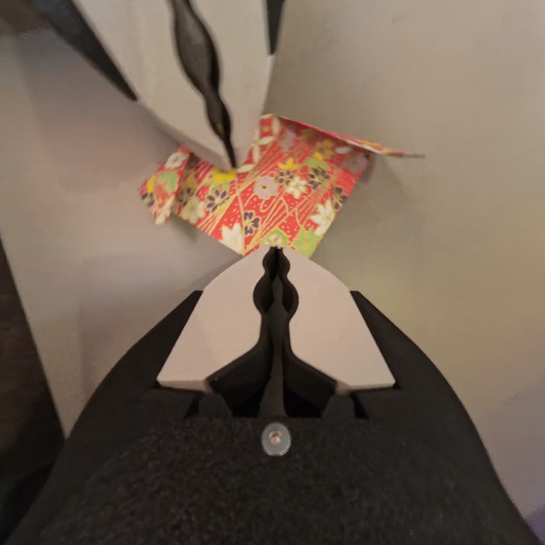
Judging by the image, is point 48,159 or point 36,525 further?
point 48,159

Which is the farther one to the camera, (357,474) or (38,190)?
(38,190)

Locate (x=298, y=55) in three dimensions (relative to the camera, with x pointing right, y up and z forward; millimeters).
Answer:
(17, 143, 159)

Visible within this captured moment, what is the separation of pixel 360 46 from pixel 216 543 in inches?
9.42

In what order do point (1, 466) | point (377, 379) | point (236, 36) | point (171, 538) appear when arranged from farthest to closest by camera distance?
point (1, 466) → point (236, 36) → point (377, 379) → point (171, 538)

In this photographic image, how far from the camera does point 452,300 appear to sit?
0.482ft

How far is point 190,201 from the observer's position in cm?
14.6

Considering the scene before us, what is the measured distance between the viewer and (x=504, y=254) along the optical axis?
15.1 cm

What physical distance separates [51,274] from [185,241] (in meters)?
0.07

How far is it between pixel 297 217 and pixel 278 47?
11.6cm

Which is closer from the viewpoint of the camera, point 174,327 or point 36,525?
point 36,525

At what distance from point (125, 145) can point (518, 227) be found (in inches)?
9.90

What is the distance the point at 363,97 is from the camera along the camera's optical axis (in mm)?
158

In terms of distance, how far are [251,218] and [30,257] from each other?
0.12 metres

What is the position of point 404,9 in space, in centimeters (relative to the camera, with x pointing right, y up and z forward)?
(9.2, 18.3, 16.5)

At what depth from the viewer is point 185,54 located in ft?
0.49

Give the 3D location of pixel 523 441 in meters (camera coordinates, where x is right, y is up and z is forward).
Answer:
(0.147, -0.099, 0.139)

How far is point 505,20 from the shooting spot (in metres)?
0.17

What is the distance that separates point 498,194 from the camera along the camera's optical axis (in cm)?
15.5

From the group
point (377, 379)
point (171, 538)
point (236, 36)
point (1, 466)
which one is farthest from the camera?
point (1, 466)

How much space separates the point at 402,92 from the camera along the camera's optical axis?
0.16m

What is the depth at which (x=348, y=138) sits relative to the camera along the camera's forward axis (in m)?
0.15

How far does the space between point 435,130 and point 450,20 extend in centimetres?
8.5
